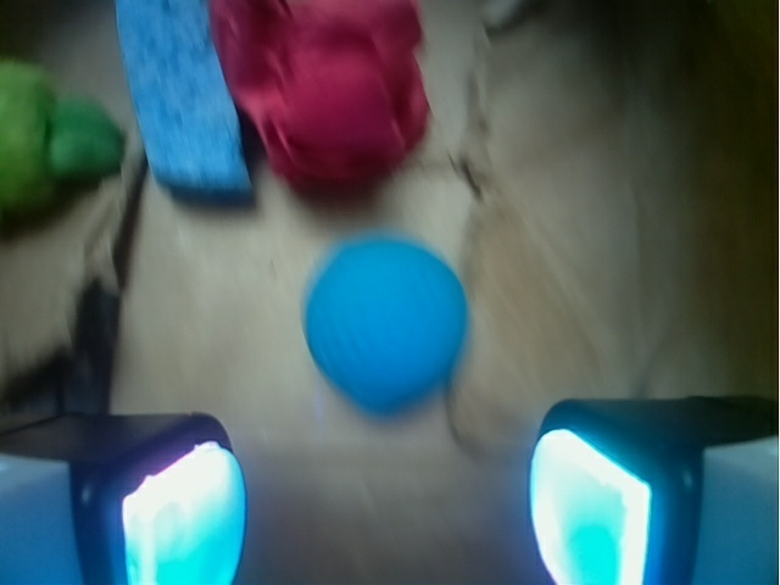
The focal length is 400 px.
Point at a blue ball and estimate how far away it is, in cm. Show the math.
Position in the image: (386, 319)
Endpoints: (337, 389), (434, 253)
Span in pixels = sqrt((434 - 337)^2 + (389 - 253)^2) = 167 px
Real span ≈ 3.8 cm
Depth = focal length * real span / span in pixels = 400 * 3.8 / 167 = 9.1 cm
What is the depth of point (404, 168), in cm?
12.4
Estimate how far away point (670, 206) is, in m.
0.115
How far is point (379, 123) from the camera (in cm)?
8.5
